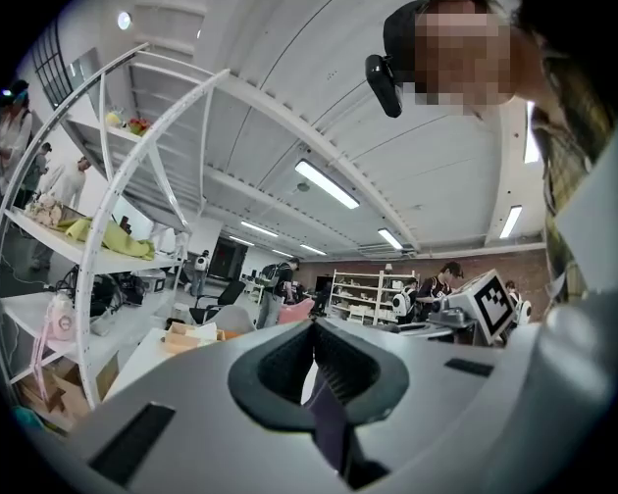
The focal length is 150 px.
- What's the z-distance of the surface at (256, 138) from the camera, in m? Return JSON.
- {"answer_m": 1.804}
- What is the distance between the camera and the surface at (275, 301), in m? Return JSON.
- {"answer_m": 2.540}
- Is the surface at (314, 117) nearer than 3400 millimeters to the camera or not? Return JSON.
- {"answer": true}
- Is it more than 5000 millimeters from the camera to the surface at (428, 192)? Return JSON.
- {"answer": false}
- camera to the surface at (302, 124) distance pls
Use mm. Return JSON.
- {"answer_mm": 1427}
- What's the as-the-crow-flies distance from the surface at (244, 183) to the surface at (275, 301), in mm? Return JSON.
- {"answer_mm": 2484}
